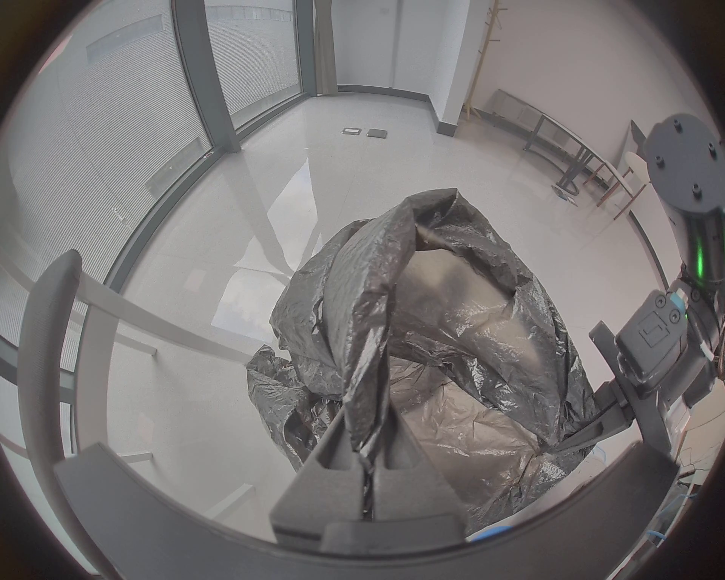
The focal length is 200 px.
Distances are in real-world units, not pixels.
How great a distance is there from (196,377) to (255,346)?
0.209m

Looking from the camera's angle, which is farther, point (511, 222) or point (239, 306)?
point (511, 222)

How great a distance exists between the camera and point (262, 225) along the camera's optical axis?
2.164ft

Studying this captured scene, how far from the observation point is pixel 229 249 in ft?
2.006

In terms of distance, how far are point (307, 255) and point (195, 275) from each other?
0.427 m

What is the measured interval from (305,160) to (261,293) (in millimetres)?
747

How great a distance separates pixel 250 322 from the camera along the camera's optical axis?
501 mm

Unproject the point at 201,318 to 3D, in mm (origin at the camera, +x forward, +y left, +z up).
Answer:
(498, 495, -85)

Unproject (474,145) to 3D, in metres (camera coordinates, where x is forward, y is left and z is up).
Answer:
(1.099, -0.818, 1.069)

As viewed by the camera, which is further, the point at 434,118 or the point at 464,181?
the point at 434,118

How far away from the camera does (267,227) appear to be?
654mm

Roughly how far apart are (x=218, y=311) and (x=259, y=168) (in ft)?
2.537

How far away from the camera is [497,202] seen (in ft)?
2.585

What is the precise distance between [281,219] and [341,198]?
24.4 cm

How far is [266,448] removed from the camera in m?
0.354

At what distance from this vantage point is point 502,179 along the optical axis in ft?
2.967

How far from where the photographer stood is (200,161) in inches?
32.35

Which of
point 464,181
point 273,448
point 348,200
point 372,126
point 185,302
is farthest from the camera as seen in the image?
point 372,126

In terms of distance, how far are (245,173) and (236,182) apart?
7.9cm

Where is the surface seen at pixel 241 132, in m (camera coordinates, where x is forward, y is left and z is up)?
(0.984, 0.838, 1.099)

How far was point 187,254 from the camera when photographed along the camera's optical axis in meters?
0.604

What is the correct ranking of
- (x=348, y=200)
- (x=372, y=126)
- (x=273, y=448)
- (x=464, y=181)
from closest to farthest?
(x=273, y=448), (x=348, y=200), (x=464, y=181), (x=372, y=126)

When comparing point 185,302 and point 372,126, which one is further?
point 372,126
